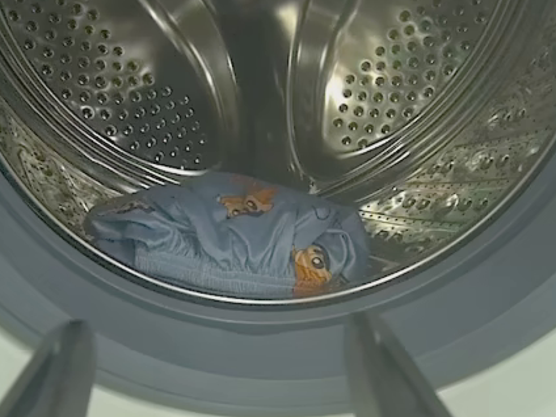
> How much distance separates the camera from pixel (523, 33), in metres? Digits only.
0.590
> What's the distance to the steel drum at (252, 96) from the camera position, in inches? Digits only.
23.4
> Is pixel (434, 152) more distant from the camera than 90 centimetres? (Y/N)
N
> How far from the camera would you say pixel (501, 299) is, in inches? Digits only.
12.4
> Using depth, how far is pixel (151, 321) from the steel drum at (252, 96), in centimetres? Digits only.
31.2
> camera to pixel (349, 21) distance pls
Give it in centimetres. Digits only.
57.6
